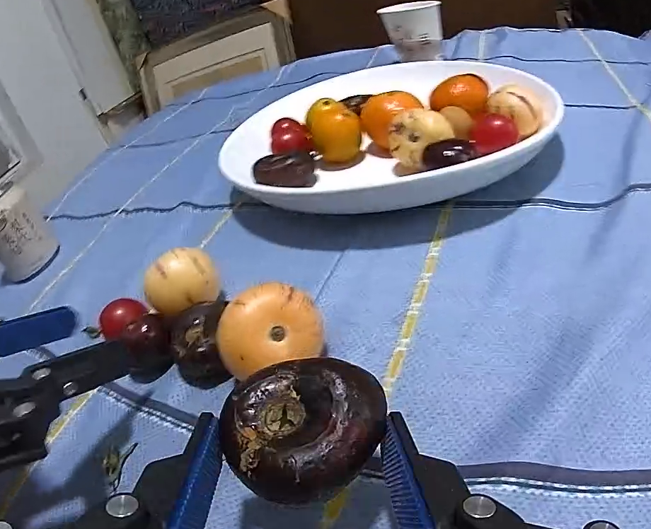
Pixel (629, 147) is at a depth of 236 millimetres.
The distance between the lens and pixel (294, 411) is 107 millimetres.
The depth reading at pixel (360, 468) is 103 millimetres.
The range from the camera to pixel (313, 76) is 579 millimetres.
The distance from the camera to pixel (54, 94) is 1234 millimetres.
